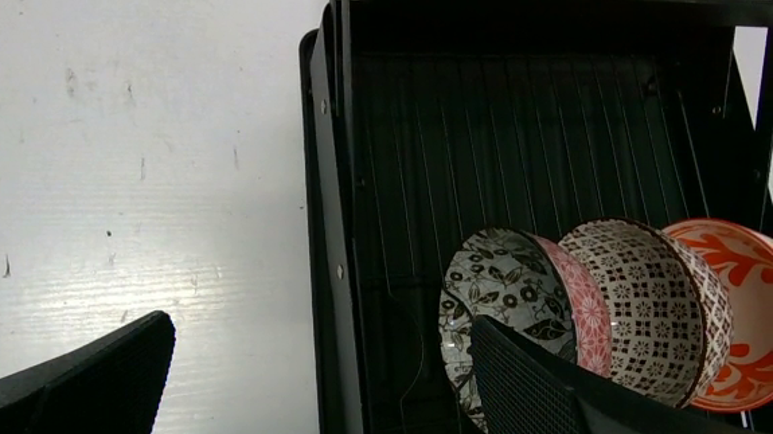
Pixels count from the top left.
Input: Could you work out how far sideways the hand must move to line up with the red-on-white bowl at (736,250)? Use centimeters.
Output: 24.4 cm to the right, roughly.
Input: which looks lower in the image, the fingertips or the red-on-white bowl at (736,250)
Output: The fingertips are lower in the image.
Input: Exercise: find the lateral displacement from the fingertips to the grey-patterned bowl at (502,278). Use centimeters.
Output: 10.3 cm to the right or so.
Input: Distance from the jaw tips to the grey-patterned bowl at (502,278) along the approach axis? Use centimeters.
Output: 11.7 cm more.
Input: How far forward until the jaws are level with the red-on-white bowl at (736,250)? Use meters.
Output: Still 0.128 m.
